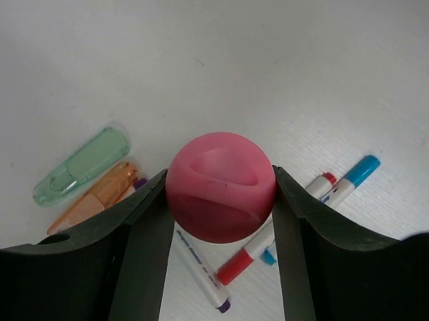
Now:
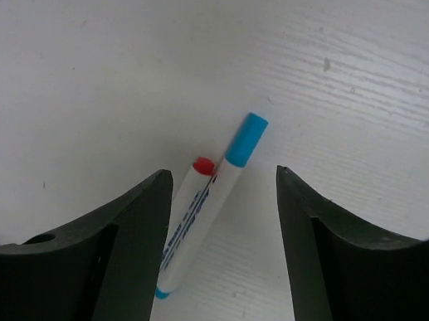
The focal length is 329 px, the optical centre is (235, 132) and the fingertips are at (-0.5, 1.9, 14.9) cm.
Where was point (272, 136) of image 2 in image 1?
[379, 174]
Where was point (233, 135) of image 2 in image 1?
[354, 165]
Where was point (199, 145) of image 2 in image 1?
[330, 164]
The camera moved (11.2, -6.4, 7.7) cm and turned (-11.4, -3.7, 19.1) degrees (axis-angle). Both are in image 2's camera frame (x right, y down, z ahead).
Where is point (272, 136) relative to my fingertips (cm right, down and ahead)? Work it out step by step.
In image 1: (379, 174)
Lens distortion: small
With the camera's turn undone = (379, 174) rotated by (11.4, 3.7, -19.1) degrees = (401, 55)
Parallax in x = 401 − 272 = 129 px
Pixels from centre = 401 − 235 = 166 px
Depth = (focal length × move right − pixels from centre × move ahead) / parallax = (329 × 11.2 − 166 × 7.7) / 129 = (3684.8 − 1278.2) / 129 = 2406.6 / 129 = 18.7 cm
Right of the camera = (x − centre x) × depth / focal length = (272 − 235) × 18.7 / 329 = 2.1 cm
Down from the camera = (y − centre y) × depth / focal length = (136 − 132) × 18.7 / 329 = 0.2 cm
From the fingertips = (right, down, depth) − fingertips = (2.1, 0.2, 18.7) − (-0.5, 1.9, 14.9) = (2.6, -1.7, 3.8) cm
Between the fingers? no
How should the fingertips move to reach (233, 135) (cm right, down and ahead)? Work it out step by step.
In image 1: (354, 165)
Lens distortion: small
With the camera's turn undone = (354, 165) rotated by (11.4, 3.7, -19.1) degrees = (373, 54)
Parallax in x = 373 − 233 = 140 px
Pixels from centre = 373 − 235 = 138 px
Depth = (focal length × move right − pixels from centre × move ahead) / parallax = (329 × 11.2 − 138 × 7.7) / 140 = (3684.8 − 1062.6) / 140 = 2622.2 / 140 = 18.7 cm
Right of the camera = (x − centre x) × depth / focal length = (233 − 235) × 18.7 / 329 = -0.1 cm
Down from the camera = (y − centre y) × depth / focal length = (135 − 132) × 18.7 / 329 = 0.2 cm
From the fingertips = (right, down, depth) − fingertips = (-0.1, 0.2, 18.7) − (-0.5, 1.9, 14.9) = (0.4, -1.7, 3.8) cm
Between the fingers? no
